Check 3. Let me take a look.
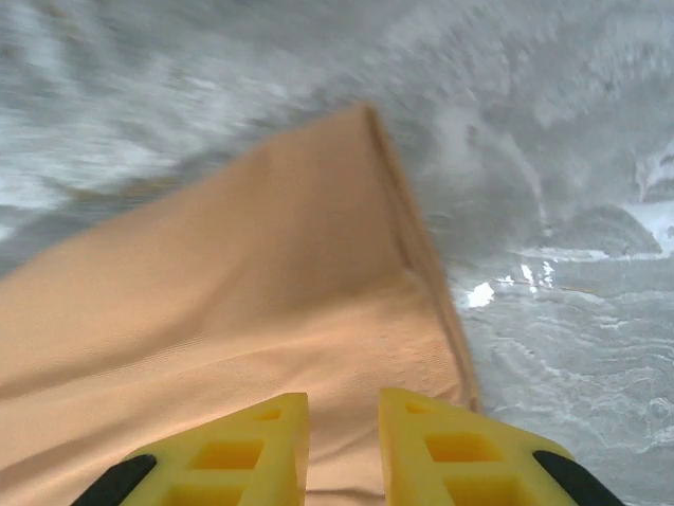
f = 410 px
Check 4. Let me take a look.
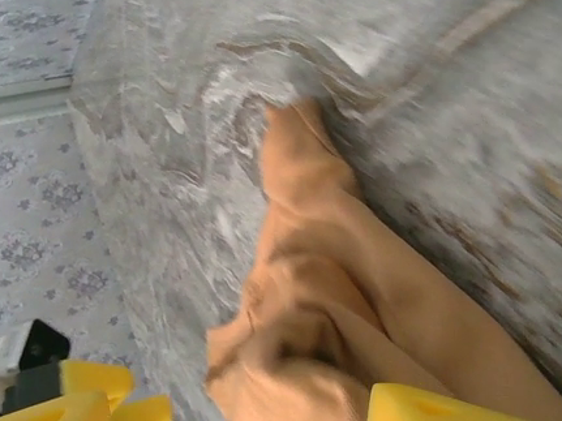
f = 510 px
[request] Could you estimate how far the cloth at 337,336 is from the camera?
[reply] The depth is 13.2 cm.
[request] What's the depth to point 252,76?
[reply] The camera is 19.9 cm from point 252,76.
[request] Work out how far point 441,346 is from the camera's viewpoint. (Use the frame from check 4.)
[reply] Its depth is about 13.0 cm.
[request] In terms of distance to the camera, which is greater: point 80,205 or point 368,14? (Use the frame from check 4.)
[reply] Probably point 80,205.
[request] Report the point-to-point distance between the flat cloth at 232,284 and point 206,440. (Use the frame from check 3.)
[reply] That's roughly 5.7 cm.
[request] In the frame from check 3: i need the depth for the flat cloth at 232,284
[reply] About 12.2 cm from the camera.
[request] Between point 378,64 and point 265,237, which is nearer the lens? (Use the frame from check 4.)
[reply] Point 378,64 is nearer.
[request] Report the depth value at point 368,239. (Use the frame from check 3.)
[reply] Maybe 11.4 cm.
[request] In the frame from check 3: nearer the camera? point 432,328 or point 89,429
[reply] Point 432,328 is in front.
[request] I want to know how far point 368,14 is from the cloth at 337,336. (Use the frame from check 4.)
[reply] Best guess: 8.5 cm.
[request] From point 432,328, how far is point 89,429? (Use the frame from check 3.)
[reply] Somewhere around 12.6 cm.
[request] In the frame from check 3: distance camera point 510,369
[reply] Roughly 12.8 cm.
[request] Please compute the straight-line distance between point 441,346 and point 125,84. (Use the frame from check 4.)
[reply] Roughly 28.9 cm in a straight line.
